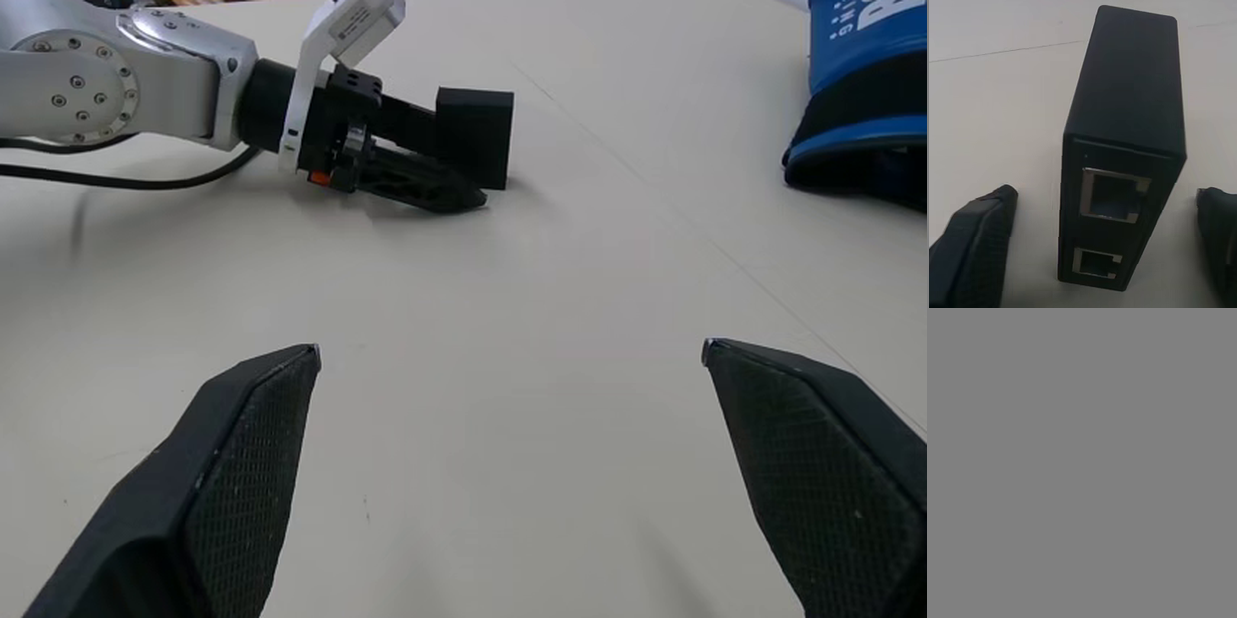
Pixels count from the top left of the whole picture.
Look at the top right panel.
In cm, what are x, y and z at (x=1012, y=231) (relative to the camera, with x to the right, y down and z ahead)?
(-2.0, 2.2, 9.5)

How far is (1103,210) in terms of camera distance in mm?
68

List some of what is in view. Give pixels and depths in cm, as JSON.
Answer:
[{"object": "small black box", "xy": [1121, 140], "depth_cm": 5.9}]

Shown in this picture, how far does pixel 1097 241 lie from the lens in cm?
7.4

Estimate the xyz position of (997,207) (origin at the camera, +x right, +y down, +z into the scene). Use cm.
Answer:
(-2.1, 1.3, 8.1)

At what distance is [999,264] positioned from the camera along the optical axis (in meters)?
0.081

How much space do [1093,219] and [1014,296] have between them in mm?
35

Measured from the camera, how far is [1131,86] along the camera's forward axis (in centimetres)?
6.9

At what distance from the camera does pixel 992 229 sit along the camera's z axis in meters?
0.075

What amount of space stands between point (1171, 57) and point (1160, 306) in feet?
0.206

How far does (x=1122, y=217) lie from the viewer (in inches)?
2.69

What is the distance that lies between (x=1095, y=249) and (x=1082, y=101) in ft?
0.110

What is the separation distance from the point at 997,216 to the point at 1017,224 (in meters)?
0.018

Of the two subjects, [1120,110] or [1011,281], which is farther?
[1011,281]

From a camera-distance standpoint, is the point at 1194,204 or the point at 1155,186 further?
the point at 1194,204

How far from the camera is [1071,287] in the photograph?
8.8 cm

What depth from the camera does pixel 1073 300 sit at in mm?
86
